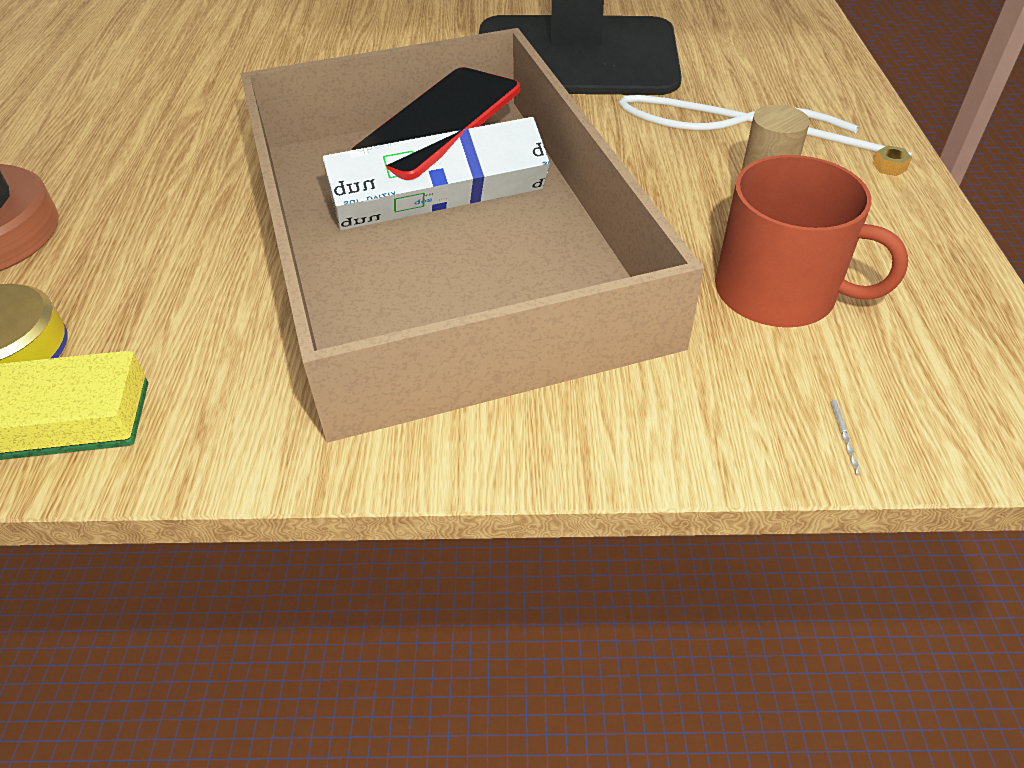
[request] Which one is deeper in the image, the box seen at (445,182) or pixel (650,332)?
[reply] Of pixel (650,332) and the box seen at (445,182), the one sitting further away is the box seen at (445,182).
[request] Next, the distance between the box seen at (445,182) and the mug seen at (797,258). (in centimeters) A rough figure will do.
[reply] The mug seen at (797,258) lies at a distance from the box seen at (445,182) of about 28 centimetres.
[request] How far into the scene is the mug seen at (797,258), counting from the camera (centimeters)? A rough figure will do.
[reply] The camera is separated from the mug seen at (797,258) by 55 centimetres.
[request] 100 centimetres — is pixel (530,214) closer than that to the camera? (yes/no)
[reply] Yes.
